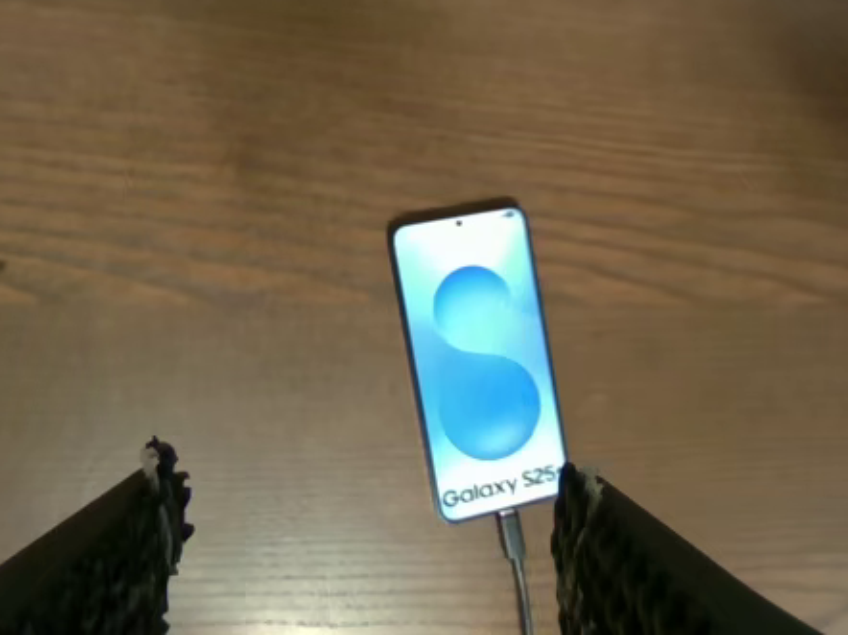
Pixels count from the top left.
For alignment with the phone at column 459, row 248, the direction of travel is right.
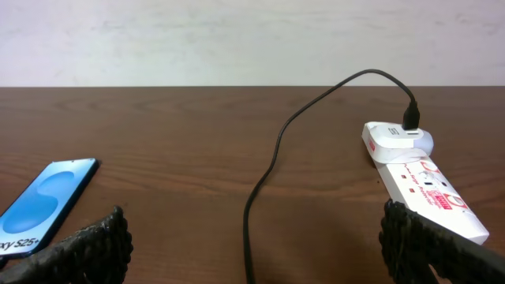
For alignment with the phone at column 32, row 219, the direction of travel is left.
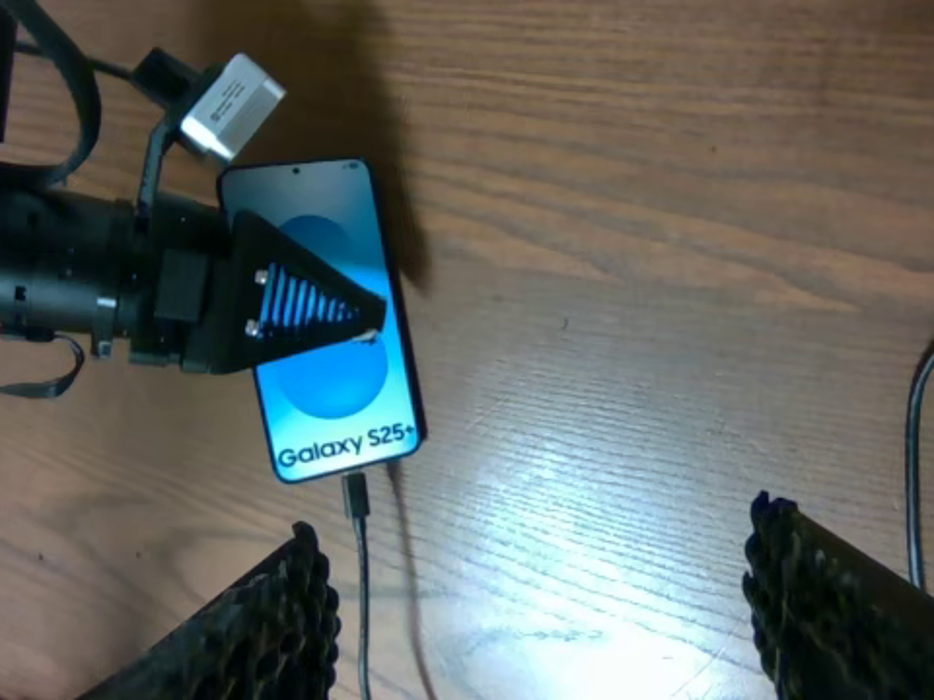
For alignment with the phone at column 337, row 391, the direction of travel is left.
